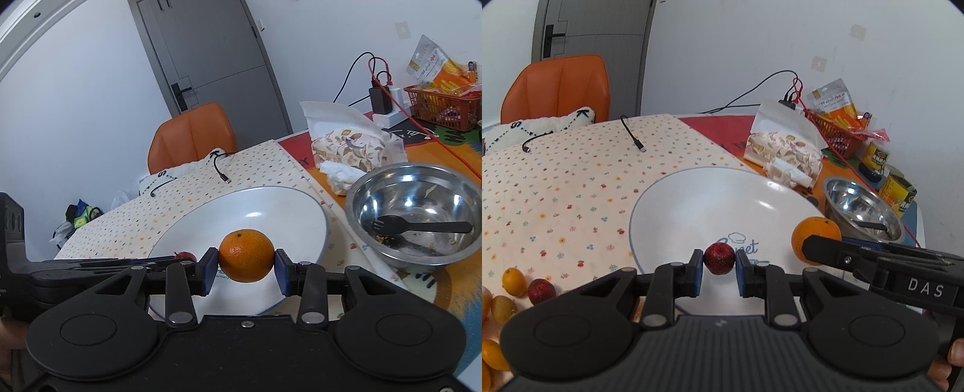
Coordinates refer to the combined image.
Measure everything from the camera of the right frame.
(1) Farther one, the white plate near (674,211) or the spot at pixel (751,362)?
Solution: The white plate near (674,211).
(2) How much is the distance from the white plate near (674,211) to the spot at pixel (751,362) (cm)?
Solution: Approximately 19.7 centimetres.
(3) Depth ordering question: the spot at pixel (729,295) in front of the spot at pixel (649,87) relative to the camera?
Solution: Yes.
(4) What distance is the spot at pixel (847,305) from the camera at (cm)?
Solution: Approximately 6.0 centimetres.
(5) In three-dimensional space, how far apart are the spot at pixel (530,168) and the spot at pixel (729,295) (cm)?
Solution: Approximately 34.8 centimetres.
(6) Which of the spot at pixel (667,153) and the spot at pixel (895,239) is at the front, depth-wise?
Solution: The spot at pixel (895,239).
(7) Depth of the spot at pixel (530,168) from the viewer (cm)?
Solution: Approximately 25.9 centimetres.
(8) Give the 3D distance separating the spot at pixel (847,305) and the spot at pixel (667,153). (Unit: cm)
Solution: Approximately 35.1 centimetres.
